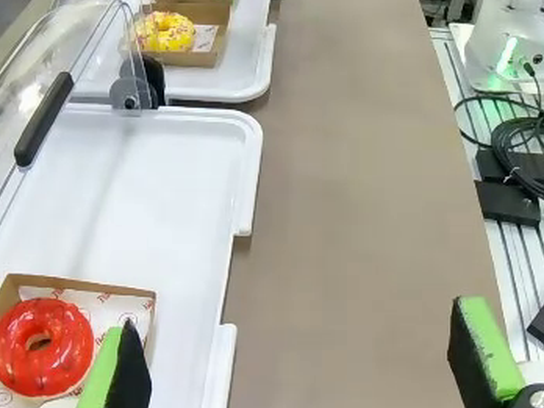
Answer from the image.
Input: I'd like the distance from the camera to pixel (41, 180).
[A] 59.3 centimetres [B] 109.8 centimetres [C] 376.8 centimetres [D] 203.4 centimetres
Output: [A]
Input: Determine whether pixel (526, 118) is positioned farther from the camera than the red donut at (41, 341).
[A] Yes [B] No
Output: [A]
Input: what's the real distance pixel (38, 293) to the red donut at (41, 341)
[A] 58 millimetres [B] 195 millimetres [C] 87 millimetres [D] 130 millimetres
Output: [A]
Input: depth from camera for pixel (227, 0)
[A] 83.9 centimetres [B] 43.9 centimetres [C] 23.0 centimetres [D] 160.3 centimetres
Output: [A]
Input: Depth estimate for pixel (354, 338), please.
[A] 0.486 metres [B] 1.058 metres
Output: [A]
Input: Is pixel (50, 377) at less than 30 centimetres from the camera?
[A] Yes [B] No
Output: [B]
